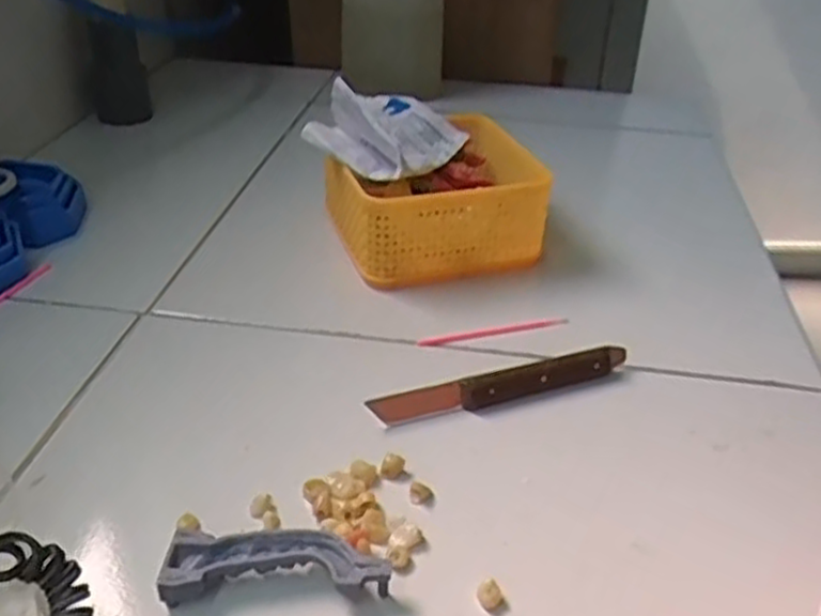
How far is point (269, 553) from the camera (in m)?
0.314
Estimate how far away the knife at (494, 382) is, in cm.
43.8
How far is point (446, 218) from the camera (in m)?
0.531
